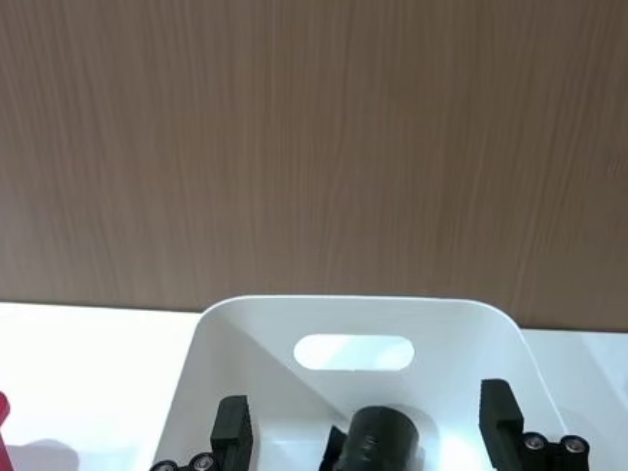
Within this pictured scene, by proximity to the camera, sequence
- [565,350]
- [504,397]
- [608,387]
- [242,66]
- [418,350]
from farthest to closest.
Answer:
1. [565,350]
2. [608,387]
3. [242,66]
4. [418,350]
5. [504,397]

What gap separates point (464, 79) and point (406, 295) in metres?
0.199

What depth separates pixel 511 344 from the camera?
337 mm

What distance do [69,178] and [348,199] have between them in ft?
0.746

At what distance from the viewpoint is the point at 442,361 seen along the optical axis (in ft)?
1.220

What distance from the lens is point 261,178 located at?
0.455 meters

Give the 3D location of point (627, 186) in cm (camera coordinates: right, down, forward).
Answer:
(24.9, -3.9, 43.0)

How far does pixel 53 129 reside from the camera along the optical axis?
1.472 feet

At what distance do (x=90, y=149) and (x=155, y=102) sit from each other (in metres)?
0.070

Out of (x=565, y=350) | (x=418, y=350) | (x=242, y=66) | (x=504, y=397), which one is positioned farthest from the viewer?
(x=565, y=350)

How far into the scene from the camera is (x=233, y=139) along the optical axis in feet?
1.443

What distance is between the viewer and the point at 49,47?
41.5 centimetres

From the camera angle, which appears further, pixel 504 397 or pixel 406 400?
pixel 406 400

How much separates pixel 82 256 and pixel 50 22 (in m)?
0.200

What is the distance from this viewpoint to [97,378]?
46.1 centimetres

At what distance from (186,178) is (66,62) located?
0.119m

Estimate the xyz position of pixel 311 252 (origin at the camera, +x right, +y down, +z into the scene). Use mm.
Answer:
(-2, 15, 489)

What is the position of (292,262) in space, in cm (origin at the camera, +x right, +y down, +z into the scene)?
(-1.8, 2.4, 49.6)

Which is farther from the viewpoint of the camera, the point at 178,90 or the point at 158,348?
the point at 158,348

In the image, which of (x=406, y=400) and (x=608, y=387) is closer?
(x=406, y=400)

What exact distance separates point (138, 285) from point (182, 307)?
0.145ft

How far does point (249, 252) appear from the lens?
0.494 metres

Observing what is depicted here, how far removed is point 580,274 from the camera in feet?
1.565
